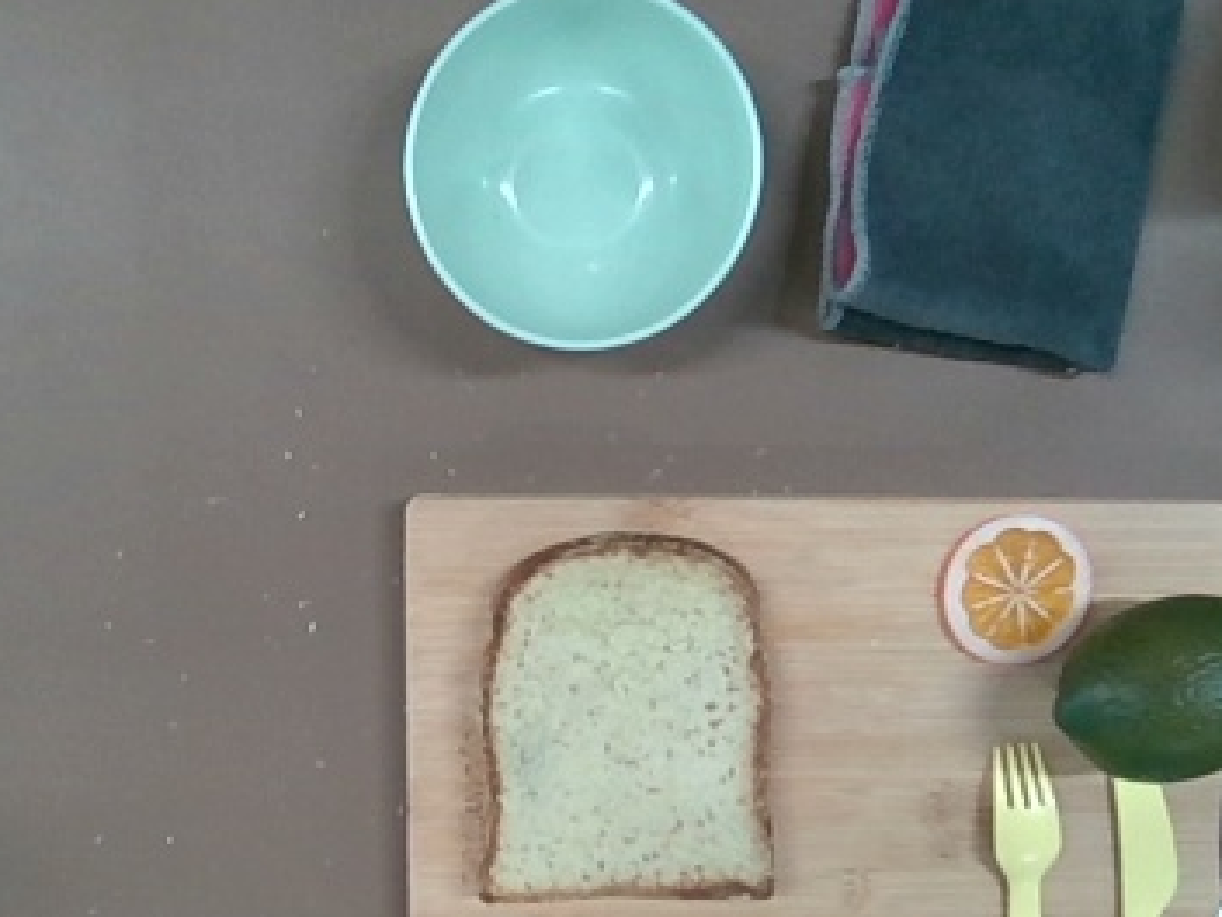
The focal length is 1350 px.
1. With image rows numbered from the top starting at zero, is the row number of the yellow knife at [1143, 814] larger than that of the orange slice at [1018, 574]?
Yes
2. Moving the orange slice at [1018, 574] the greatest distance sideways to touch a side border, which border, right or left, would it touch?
Left
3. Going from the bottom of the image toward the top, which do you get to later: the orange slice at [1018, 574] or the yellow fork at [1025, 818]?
The orange slice
